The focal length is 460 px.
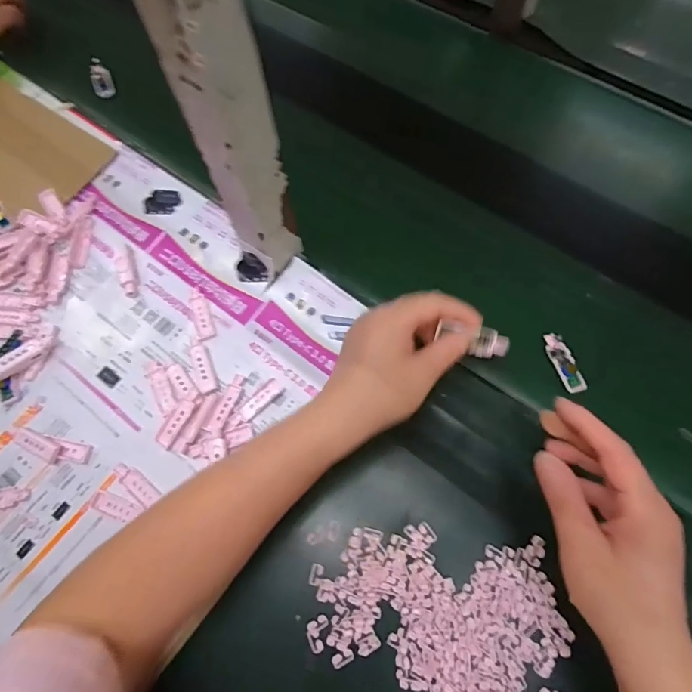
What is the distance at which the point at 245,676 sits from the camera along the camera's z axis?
322 millimetres

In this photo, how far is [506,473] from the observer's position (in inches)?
14.24

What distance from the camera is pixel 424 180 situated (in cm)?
52.9

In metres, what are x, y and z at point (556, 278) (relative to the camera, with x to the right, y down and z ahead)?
(0.214, -0.069, 0.463)

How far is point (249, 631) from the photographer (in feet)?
1.098

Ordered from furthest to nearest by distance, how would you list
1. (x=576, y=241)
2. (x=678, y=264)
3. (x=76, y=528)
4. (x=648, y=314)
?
(x=576, y=241), (x=678, y=264), (x=648, y=314), (x=76, y=528)

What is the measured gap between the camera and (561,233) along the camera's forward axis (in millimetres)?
537

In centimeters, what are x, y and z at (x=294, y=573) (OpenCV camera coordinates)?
(-3.9, 17.3, 34.7)

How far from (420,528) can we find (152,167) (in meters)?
0.459

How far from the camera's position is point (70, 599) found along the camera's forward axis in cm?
26.8

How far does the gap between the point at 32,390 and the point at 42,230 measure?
6.55 inches

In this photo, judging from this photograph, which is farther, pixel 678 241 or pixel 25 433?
pixel 678 241

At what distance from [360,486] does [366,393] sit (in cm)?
10.5

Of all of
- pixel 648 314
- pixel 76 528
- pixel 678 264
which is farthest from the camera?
pixel 678 264

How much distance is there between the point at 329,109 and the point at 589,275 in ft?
1.048

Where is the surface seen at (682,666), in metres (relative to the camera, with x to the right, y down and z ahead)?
(0.167, 0.159, 0.222)

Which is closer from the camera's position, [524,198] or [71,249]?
[71,249]

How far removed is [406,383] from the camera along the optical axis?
0.990 ft

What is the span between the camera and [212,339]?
42.5 centimetres

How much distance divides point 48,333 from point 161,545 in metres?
0.264

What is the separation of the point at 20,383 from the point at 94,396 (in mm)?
68

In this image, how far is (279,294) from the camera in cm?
43.1
